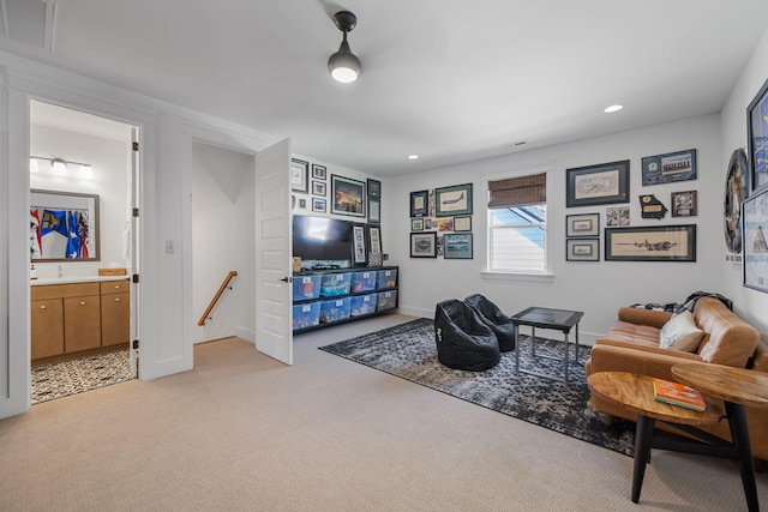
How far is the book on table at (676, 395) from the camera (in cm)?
156.1
